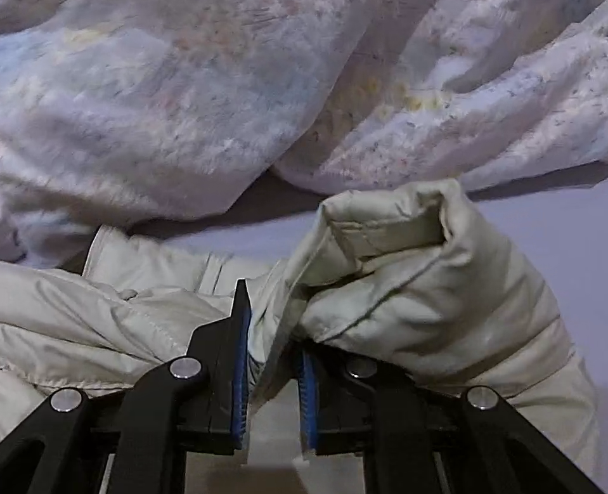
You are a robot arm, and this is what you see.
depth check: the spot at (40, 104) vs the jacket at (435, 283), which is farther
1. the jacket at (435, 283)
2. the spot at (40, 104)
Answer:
2
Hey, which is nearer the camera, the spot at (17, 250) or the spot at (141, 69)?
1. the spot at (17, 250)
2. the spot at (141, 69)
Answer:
2
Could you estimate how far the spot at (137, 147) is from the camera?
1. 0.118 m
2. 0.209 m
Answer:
2
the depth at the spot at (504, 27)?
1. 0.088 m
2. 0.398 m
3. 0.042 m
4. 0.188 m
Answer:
4
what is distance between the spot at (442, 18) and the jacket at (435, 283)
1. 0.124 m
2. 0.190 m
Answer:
2
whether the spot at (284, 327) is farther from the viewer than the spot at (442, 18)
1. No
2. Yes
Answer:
1
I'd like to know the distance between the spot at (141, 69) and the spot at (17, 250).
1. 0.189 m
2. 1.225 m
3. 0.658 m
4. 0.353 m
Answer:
1
